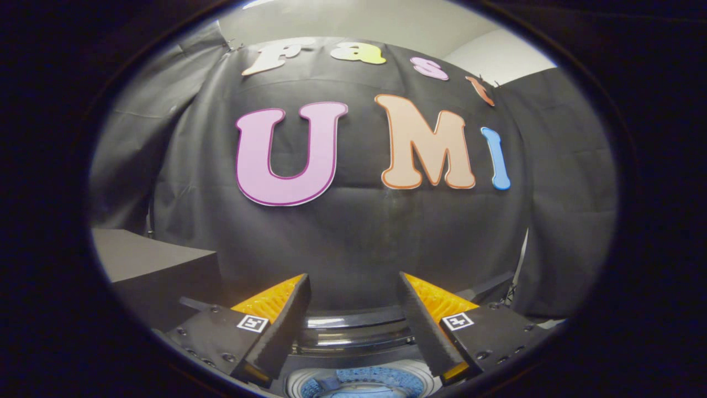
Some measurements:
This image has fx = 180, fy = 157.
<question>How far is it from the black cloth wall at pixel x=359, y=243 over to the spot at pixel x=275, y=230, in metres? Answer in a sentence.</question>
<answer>The 3D distance between the black cloth wall at pixel x=359, y=243 and the spot at pixel x=275, y=230 comes to 0.207 m.</answer>
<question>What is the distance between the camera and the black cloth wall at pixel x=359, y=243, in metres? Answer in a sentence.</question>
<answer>From where the picture was taken, the black cloth wall at pixel x=359, y=243 is about 0.435 m away.</answer>
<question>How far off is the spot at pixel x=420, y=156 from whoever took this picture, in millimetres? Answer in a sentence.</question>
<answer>The spot at pixel x=420, y=156 lies at roughly 469 mm from the camera.</answer>
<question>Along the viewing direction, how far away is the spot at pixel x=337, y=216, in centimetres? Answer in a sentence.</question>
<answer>The estimated depth of the spot at pixel x=337, y=216 from the camera is 42.4 cm.</answer>
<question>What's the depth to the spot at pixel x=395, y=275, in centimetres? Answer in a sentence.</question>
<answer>Measured from the camera, the spot at pixel x=395, y=275 is 45.7 cm away.</answer>
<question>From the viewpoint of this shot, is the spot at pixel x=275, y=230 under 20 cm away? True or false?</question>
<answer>false</answer>
